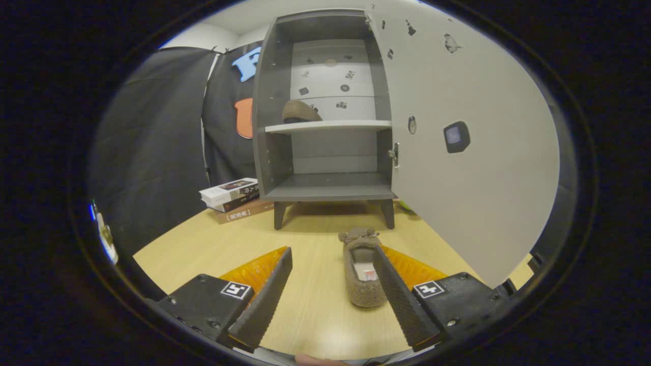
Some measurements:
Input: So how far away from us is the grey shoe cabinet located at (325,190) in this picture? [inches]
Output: about 17in
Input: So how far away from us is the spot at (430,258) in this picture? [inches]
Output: about 11in
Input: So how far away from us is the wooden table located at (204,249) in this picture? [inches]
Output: about 12in
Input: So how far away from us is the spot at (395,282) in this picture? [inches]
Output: about 3in
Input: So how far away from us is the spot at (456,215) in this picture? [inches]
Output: about 6in
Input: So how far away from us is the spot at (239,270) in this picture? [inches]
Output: about 3in
